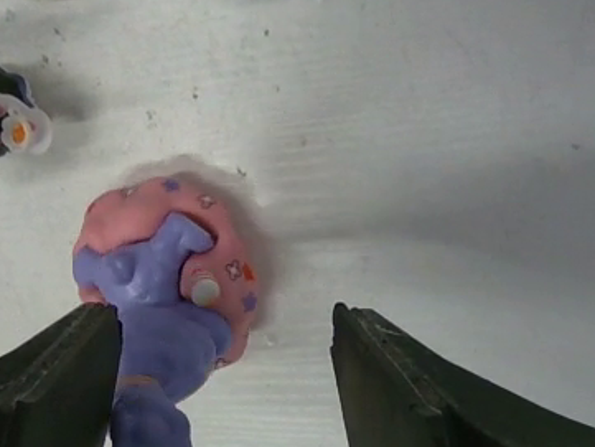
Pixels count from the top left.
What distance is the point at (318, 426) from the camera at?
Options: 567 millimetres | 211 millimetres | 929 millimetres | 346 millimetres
211 millimetres
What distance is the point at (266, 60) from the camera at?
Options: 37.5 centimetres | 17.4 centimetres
17.4 centimetres
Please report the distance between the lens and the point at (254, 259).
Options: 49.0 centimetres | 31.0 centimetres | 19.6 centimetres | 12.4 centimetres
19.6 centimetres
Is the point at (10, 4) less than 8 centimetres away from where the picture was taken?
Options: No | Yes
No
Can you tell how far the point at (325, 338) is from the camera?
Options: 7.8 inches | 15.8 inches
7.8 inches
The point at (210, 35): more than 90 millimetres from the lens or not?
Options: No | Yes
Yes
